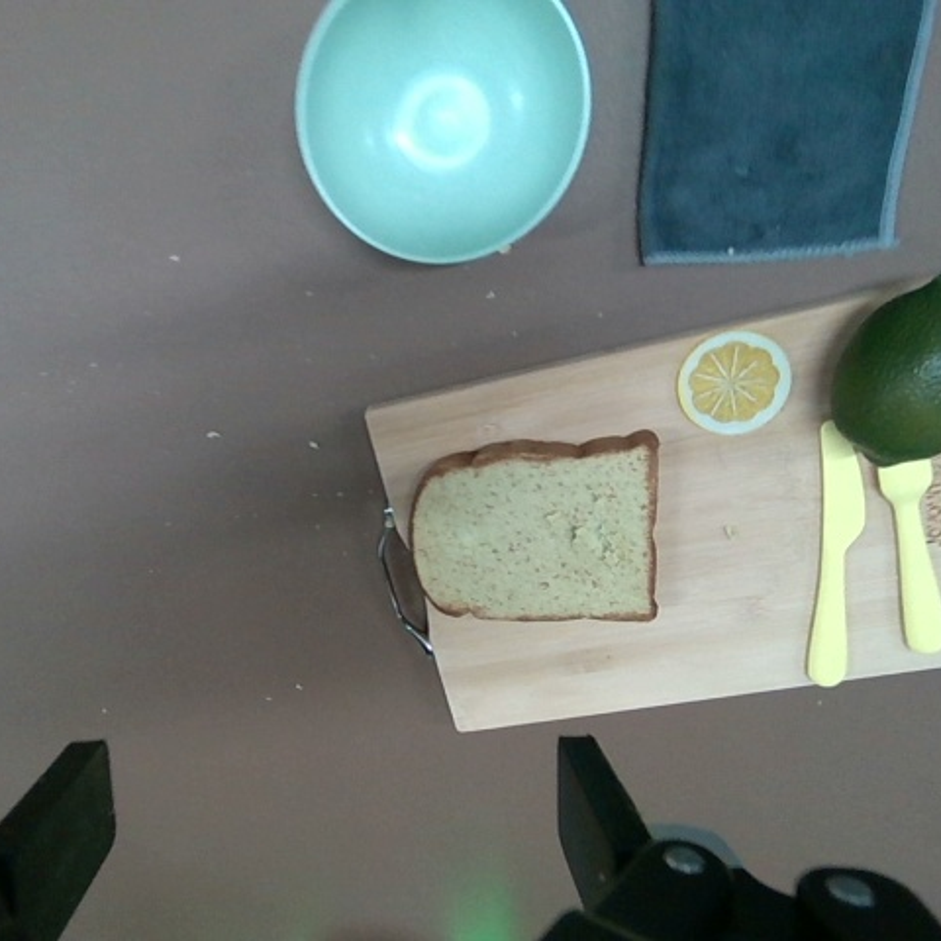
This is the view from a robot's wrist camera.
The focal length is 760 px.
As viewed by the camera, the gripper fingers sit, relative to the bread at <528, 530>, on the left.
From the bread at <528, 530>, the spot where the lemon slice at <738, 377> is lies, in the camera's frame, 10.7 cm right, 8.5 cm up and 3.5 cm back.
